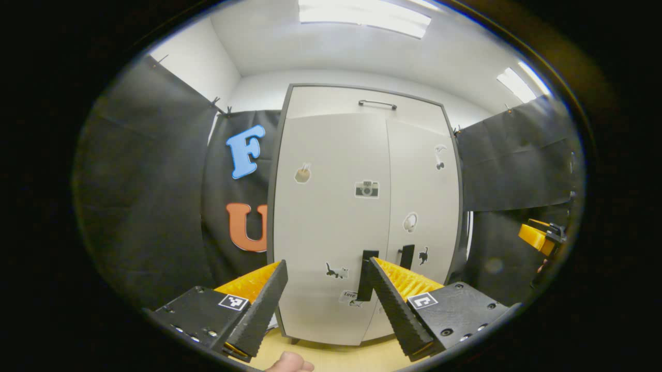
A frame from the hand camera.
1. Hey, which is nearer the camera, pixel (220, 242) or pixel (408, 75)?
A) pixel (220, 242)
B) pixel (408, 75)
A) pixel (220, 242)
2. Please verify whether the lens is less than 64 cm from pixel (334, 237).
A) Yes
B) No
A) Yes
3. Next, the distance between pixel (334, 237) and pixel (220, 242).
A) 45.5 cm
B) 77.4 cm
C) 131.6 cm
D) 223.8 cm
B) 77.4 cm
